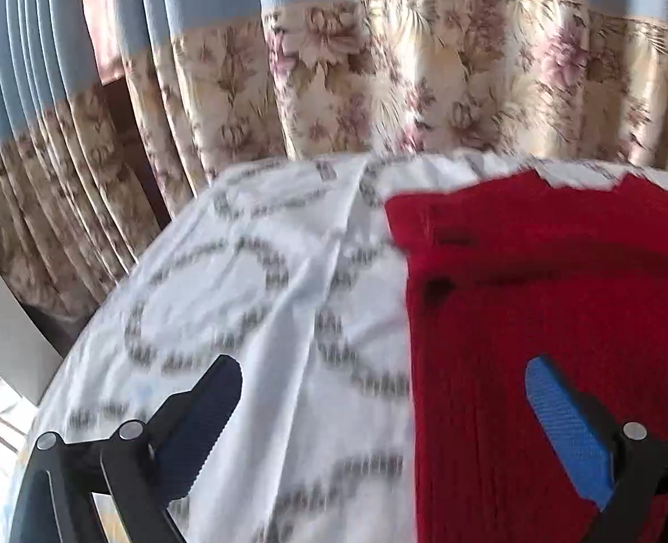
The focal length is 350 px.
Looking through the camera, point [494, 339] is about 19.7cm away.
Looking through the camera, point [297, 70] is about 55.4cm away.
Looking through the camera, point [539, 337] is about 19.0cm away.
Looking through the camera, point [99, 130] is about 76.6cm away.
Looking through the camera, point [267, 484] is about 16.7cm away.
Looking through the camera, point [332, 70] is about 58.2cm away.
